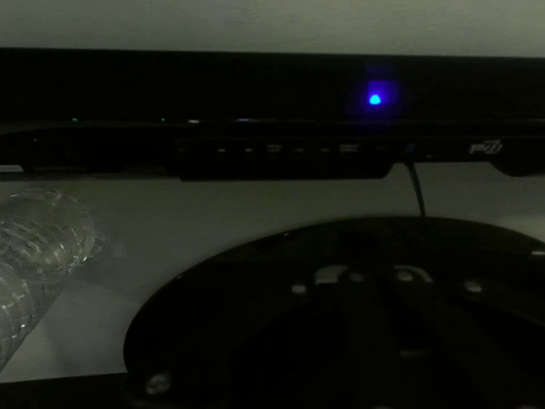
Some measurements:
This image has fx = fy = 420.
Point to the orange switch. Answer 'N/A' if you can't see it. N/A
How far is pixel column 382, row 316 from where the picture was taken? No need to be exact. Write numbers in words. Ten centimetres.
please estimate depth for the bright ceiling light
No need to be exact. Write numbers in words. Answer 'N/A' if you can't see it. N/A
